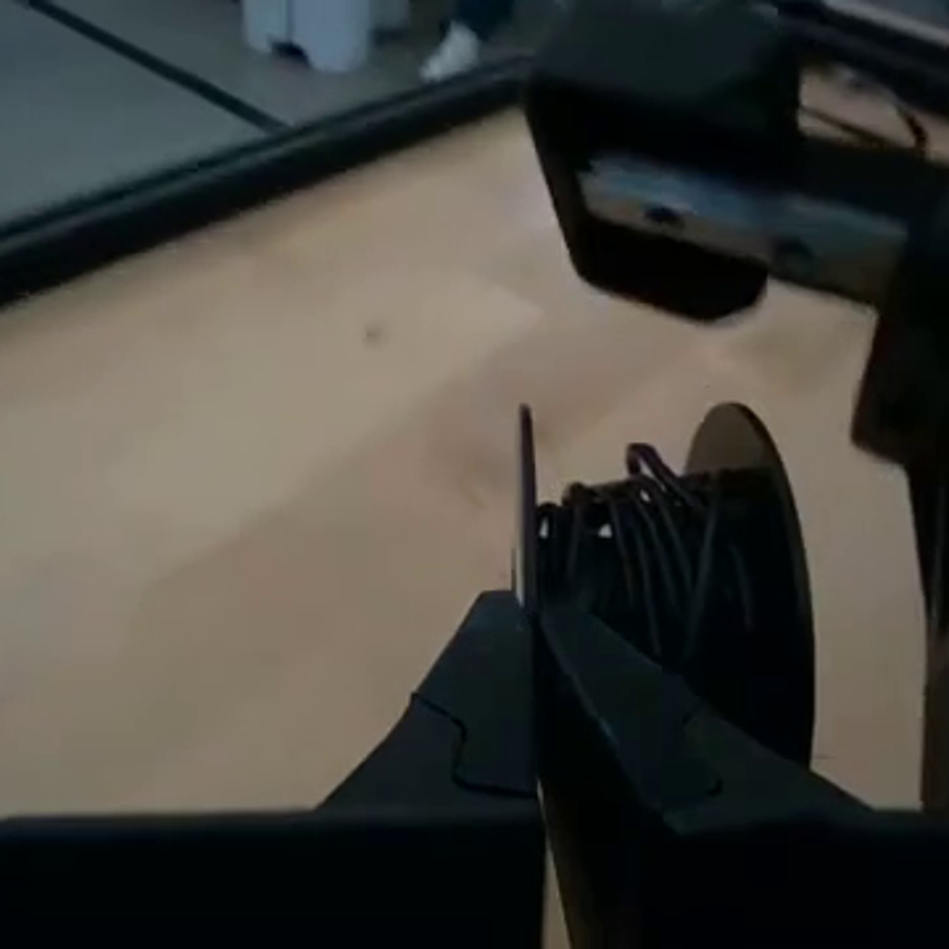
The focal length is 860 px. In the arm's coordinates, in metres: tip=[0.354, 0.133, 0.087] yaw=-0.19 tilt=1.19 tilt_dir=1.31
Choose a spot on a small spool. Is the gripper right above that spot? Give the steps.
Small spool: pixel (665, 570)
Going straight down, the gripper lands at: (439, 905)
Error right in the image ≈ 0.021 m
Error up in the image ≈ 0.015 m
Image right, in the arm's axes = (cos(yaw), sin(yaw)) = (cos(-0.19), sin(-0.19)) = (0.982, -0.189)
Image up, in the arm's axes = (-sin(yaw), cos(yaw)) = (0.189, 0.982)
Move = error right · image right + error up · image up = 0.021 · (0.982, -0.189) + 0.015 · (0.189, 0.982) = (0.023, 0.011) m
New position = tip + move = (0.354, 0.133) + (0.023, 0.011) = (0.377, 0.144) m
Distance to move = √(0.023² + 0.011²) = 0.025 m
Lined up (within 0.02 m)? 0.025 ≥ 0.02, so no
